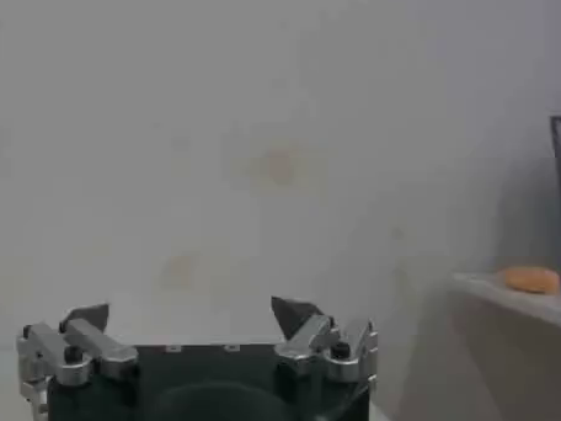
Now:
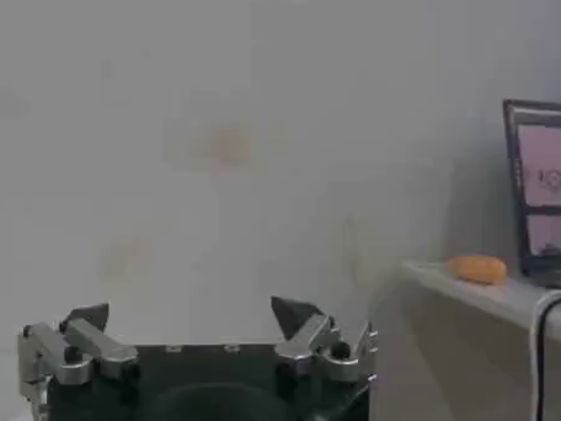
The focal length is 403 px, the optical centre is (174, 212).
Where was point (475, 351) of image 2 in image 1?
[533, 366]
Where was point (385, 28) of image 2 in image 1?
[427, 55]
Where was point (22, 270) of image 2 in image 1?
[96, 279]
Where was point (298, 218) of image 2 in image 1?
[347, 232]
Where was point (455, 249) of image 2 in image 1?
[506, 262]
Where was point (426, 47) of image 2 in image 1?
[468, 70]
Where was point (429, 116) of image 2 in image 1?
[474, 134]
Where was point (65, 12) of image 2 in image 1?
[136, 53]
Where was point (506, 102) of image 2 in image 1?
[553, 119]
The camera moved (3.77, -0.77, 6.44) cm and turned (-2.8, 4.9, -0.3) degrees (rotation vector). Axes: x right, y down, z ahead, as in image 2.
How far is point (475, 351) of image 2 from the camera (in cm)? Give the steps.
In image 1: (533, 366)
Lens distortion: too large to triangulate
Depth: about 70.3 cm
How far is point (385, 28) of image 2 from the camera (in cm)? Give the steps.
In image 1: (427, 55)
Lens distortion: small
Corrected for the turn = (427, 55) rotated by (2.8, -4.9, 0.3) degrees = (387, 41)
Parallax in y = 41 - 28 = 13 px
Pixels from centre = 41 - 212 = -171 px
Depth = (focal length * move down - pixels from centre * move ahead) / parallax = (403 * (-0.77) - (-171) * 6.44) / 13 = (-310.31 - (-1101.24)) / 13 = 790.93 / 13 = 60.8 cm
